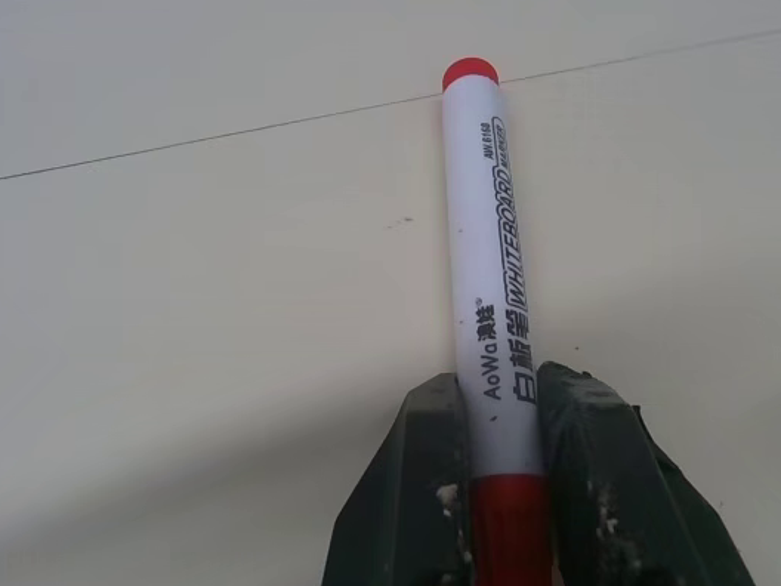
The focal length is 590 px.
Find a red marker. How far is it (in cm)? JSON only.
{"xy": [491, 308], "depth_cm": 10.0}
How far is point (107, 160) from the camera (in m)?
0.137
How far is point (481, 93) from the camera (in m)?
0.124
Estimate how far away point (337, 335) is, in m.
0.113
